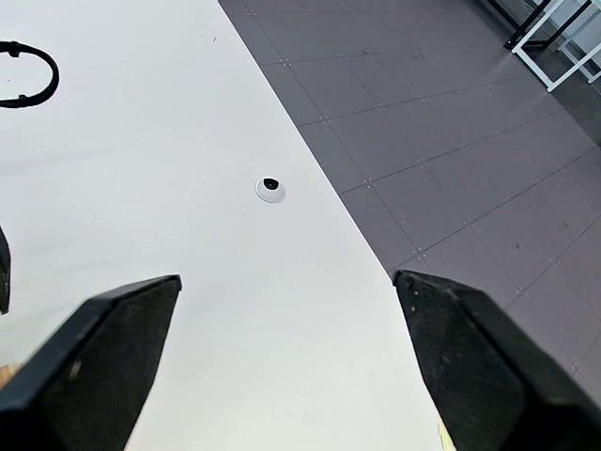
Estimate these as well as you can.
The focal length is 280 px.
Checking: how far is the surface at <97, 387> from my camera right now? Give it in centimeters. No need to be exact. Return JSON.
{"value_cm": 6}
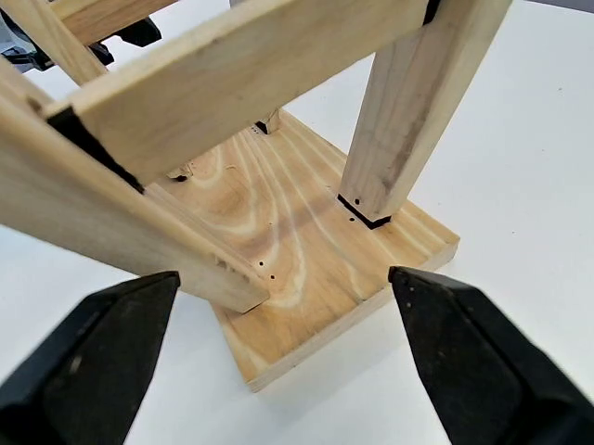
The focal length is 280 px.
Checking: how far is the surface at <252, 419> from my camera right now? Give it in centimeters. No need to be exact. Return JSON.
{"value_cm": 15}
